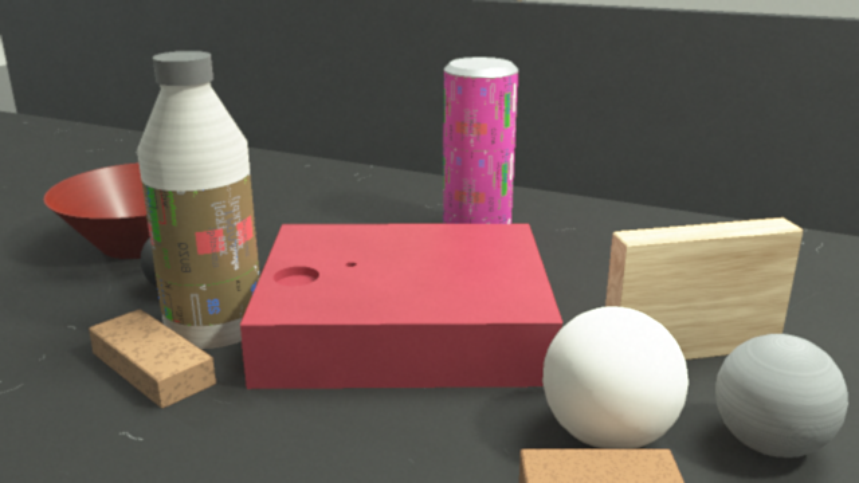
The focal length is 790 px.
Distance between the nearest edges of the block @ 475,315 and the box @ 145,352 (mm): 18
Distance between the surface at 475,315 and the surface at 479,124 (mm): 189
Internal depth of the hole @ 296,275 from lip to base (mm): 6
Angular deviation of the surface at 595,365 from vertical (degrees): 39
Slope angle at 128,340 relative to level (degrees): 0
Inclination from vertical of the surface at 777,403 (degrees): 24
